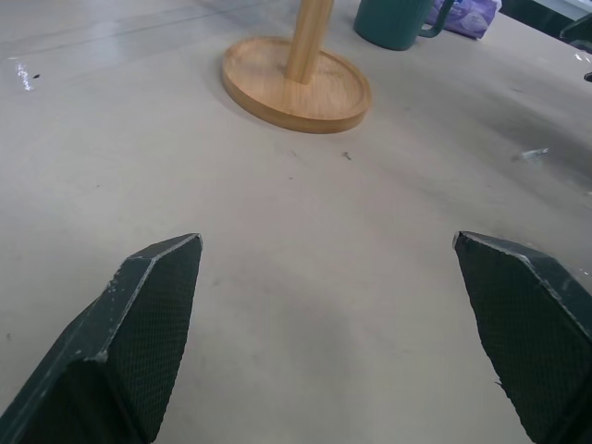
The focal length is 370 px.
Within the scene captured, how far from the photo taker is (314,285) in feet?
0.557

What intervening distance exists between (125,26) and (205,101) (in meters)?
0.125

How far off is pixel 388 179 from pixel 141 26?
0.256 meters

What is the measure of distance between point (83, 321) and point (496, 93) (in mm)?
452

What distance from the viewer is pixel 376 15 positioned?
393 mm

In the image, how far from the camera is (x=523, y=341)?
71mm

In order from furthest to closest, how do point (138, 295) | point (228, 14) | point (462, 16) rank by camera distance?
point (462, 16) → point (228, 14) → point (138, 295)

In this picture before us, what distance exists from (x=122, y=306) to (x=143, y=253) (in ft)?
0.057

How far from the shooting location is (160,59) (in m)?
0.289

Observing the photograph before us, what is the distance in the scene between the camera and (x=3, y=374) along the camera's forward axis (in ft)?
0.394

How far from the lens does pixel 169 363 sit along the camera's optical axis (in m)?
0.076

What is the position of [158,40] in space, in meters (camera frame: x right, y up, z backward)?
(-0.118, 0.157, -0.309)

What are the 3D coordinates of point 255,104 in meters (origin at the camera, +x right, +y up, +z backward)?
(-0.029, 0.086, -0.263)

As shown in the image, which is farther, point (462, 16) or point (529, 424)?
point (462, 16)

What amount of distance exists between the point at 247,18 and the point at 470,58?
0.283 meters

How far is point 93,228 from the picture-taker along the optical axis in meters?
0.166

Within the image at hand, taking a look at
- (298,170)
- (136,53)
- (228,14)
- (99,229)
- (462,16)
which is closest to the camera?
(99,229)

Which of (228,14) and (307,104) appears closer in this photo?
(307,104)

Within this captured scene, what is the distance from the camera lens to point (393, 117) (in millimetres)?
312

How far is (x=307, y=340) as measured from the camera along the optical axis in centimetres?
14.9

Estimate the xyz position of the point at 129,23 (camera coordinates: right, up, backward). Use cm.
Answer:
(-14.7, 17.6, -31.6)

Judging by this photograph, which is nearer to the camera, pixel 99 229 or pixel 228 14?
pixel 99 229

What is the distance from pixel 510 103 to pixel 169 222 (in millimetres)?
381
